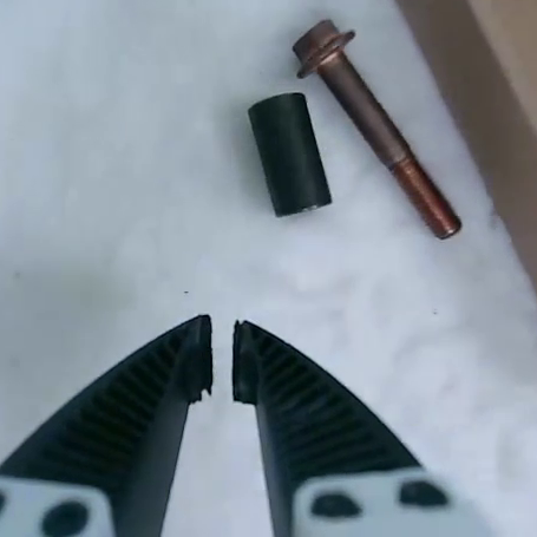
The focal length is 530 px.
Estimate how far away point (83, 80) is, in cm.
16.9
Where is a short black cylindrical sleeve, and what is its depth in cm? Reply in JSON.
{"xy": [289, 155], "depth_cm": 16.0}
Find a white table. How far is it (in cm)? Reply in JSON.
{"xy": [32, 207], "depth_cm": 17.0}
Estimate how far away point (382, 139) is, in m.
0.17
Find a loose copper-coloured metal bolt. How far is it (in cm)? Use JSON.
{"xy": [384, 136], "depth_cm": 16.7}
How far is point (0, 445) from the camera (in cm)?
17.2
